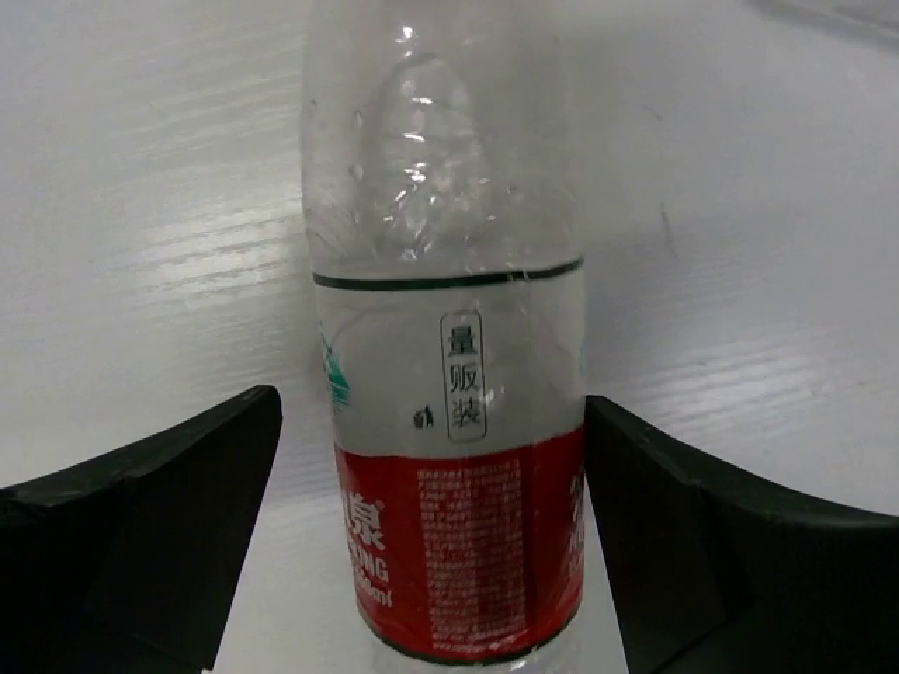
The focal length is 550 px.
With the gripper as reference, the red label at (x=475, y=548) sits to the right.
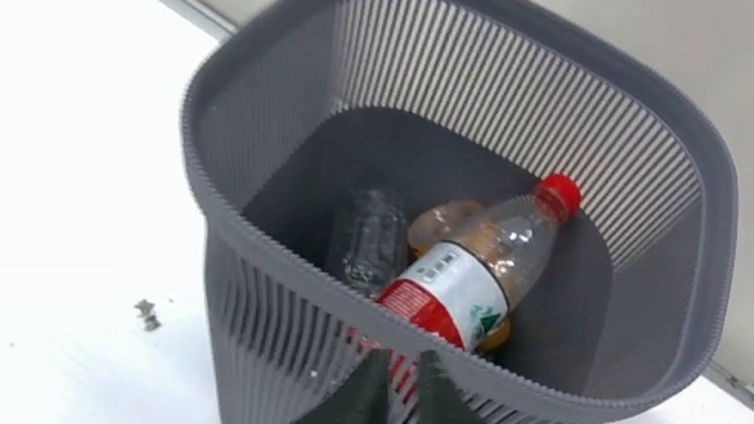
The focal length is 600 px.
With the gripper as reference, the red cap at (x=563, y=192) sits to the right.
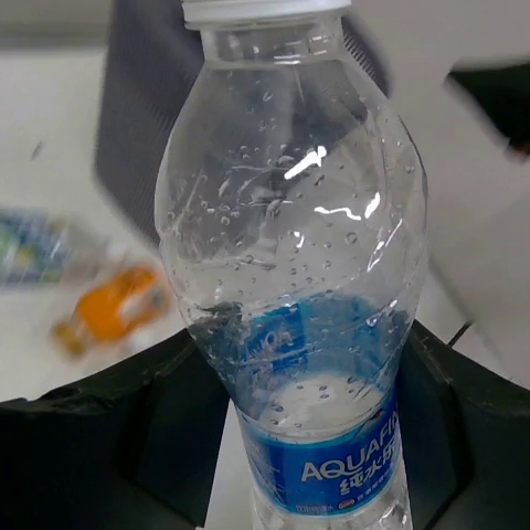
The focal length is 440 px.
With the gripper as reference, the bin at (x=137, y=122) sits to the left.
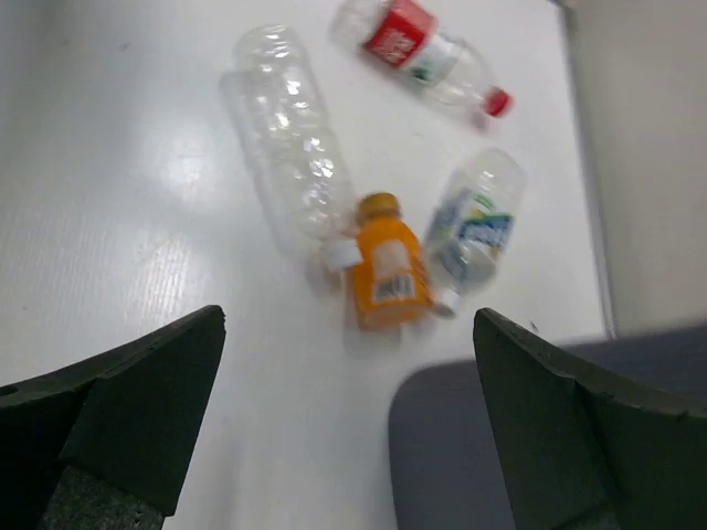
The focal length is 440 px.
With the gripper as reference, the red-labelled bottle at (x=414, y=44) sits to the right.
